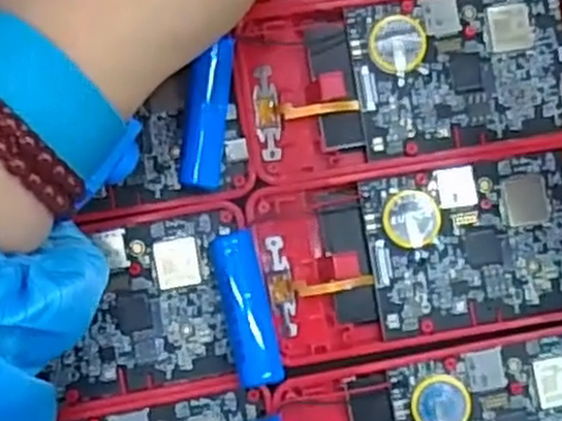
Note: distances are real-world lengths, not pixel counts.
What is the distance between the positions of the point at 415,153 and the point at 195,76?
81mm

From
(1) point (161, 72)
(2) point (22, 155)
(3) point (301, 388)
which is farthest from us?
(3) point (301, 388)

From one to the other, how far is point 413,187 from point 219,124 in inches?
2.81

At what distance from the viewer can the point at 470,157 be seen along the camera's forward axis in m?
0.281

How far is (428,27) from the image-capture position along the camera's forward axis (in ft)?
0.933

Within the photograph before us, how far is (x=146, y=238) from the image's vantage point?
28.1 centimetres

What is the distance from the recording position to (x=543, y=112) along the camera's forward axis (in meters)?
0.284

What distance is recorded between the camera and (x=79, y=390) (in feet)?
0.906

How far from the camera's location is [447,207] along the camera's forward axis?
0.279 meters

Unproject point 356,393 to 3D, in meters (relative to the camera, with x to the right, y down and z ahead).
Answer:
(0.027, 0.064, 0.278)

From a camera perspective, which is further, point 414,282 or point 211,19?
point 414,282

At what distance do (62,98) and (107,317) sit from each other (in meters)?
0.095

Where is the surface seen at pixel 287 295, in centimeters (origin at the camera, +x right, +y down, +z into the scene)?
(0.3, 3.0, 28.0)

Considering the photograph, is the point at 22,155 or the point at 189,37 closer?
the point at 22,155

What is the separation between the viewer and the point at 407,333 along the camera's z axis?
0.277 m

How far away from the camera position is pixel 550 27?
28.6 cm

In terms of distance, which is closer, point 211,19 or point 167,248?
point 211,19

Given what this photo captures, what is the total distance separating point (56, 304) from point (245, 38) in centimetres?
12.4

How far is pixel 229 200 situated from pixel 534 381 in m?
0.124

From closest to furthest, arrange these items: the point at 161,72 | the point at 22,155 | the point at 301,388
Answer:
1. the point at 22,155
2. the point at 161,72
3. the point at 301,388

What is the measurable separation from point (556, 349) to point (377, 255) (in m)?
0.071

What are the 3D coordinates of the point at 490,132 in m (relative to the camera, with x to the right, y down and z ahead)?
(0.075, -0.028, 0.284)

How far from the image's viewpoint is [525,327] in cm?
27.5
